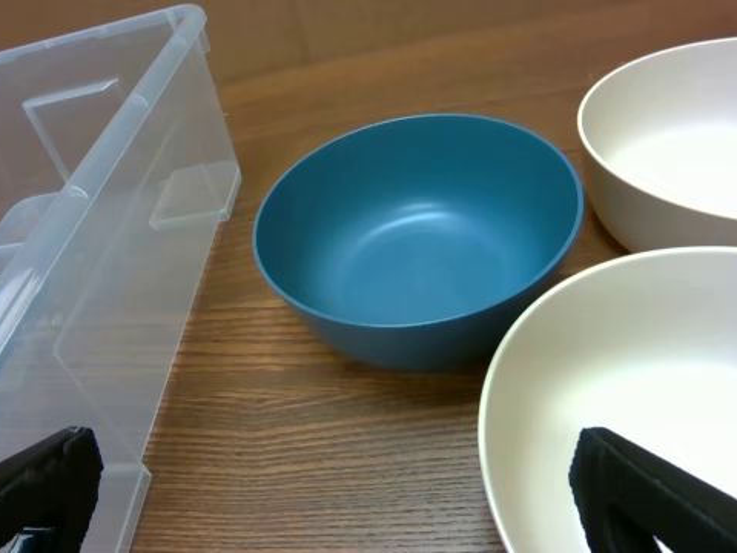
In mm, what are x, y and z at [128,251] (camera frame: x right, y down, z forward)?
(-124, -13, 247)

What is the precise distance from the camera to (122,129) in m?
0.234

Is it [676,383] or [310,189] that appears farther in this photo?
[310,189]

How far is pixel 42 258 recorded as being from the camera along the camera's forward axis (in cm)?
17.2

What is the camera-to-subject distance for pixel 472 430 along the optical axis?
240 mm

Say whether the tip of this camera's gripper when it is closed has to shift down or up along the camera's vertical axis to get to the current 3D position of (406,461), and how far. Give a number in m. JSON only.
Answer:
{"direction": "down", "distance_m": 0.052}

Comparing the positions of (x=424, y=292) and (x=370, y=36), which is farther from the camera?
(x=370, y=36)

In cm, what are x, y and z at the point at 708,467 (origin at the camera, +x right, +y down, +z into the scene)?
(13.5, 7.6, 20.8)

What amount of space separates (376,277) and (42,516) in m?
0.247

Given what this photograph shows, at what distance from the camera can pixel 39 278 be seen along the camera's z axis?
0.167 metres

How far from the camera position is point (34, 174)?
0.446 m

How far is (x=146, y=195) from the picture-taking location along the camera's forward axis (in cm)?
26.4

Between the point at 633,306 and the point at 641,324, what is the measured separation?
10mm

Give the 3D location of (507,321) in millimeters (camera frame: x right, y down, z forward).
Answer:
(61, 20, 226)

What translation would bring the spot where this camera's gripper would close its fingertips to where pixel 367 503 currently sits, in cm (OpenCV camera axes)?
(0.7, 6.7, 12.9)

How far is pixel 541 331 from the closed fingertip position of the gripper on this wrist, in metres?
0.143

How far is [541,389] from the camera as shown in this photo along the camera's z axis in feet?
0.731

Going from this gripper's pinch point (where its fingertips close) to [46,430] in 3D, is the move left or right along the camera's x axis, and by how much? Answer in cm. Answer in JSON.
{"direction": "left", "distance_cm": 11.5}

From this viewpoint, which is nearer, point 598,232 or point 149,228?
point 149,228

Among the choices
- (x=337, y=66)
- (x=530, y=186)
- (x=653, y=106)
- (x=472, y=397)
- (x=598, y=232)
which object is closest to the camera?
(x=472, y=397)

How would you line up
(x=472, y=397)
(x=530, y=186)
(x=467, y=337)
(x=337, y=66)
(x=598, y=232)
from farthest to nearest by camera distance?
(x=337, y=66)
(x=598, y=232)
(x=530, y=186)
(x=472, y=397)
(x=467, y=337)

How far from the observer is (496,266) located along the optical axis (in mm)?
300

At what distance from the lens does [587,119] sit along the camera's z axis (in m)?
0.304

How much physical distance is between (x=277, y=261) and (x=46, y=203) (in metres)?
0.318

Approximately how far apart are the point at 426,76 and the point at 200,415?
0.390m

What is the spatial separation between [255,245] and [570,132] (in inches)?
10.46

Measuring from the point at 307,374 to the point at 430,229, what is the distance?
126mm
